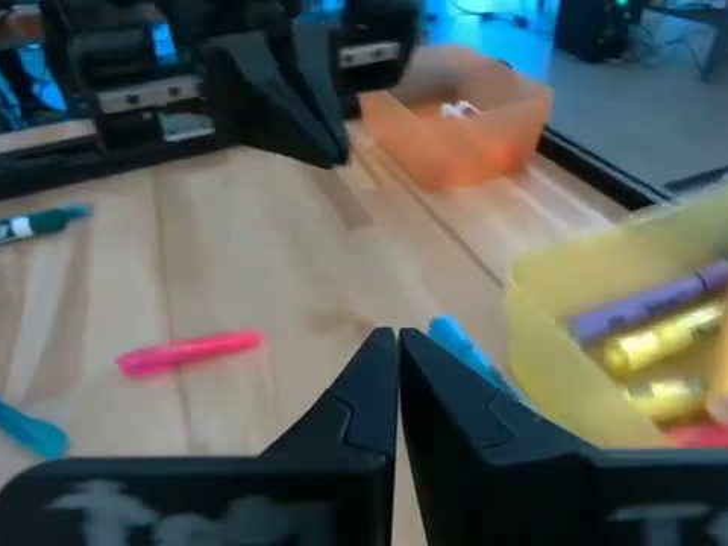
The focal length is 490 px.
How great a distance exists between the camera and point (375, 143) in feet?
1.66

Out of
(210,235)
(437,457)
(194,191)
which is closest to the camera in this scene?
(437,457)

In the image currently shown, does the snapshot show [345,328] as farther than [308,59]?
Yes

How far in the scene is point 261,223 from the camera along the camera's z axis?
40.5 centimetres

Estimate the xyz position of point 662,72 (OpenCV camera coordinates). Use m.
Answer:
(1.681, -1.134, 2.780)

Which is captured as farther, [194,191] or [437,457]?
[194,191]

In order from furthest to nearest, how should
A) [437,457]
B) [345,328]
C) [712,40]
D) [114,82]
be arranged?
[712,40] → [345,328] → [114,82] → [437,457]

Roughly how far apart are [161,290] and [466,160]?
261mm

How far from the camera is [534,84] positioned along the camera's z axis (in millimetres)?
427

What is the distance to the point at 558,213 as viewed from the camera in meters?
0.39

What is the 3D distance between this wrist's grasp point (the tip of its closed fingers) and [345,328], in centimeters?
20.1

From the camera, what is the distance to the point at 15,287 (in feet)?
1.19

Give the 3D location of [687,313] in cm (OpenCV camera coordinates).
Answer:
(18.3, 2.3, 28.0)

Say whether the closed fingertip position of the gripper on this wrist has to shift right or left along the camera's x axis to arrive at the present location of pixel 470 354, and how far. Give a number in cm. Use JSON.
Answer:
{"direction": "right", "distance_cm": 4.8}

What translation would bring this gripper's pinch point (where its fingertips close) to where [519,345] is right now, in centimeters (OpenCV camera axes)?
(6.9, 1.9, 14.3)

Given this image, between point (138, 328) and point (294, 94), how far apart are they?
18.7cm

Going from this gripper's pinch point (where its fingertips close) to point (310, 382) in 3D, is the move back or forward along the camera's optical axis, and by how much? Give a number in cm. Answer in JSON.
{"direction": "forward", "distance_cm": 16.8}

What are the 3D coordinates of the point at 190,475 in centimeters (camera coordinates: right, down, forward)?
(-1.2, 1.4, 3.4)

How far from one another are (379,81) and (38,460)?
29.2 centimetres

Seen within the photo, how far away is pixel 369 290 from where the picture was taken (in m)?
0.33

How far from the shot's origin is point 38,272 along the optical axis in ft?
1.23

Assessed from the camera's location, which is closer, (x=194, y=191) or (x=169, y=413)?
(x=169, y=413)

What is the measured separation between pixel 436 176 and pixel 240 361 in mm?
227

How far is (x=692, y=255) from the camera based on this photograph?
30.1 centimetres

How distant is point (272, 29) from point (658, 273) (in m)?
0.26

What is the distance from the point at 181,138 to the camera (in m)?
0.50

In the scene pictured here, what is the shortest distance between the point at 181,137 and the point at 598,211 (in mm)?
397
